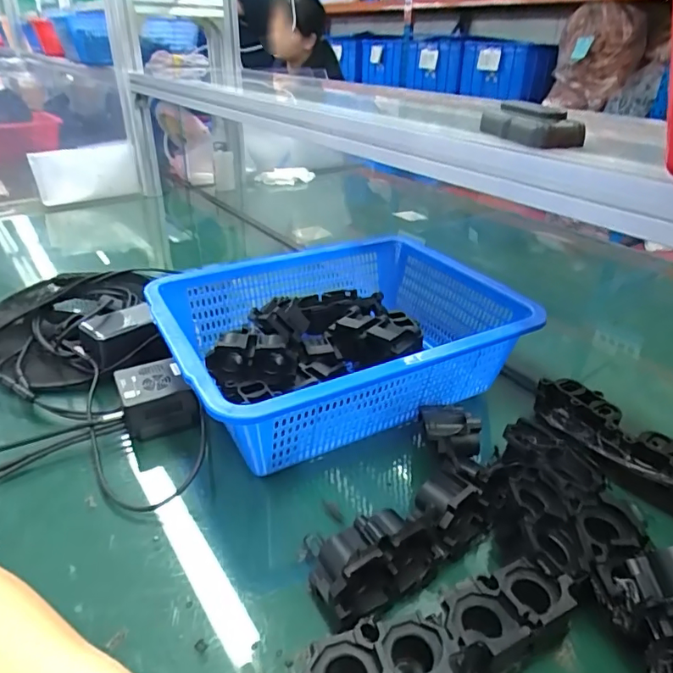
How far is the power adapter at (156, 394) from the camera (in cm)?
56.7
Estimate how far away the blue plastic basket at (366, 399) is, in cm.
61.2
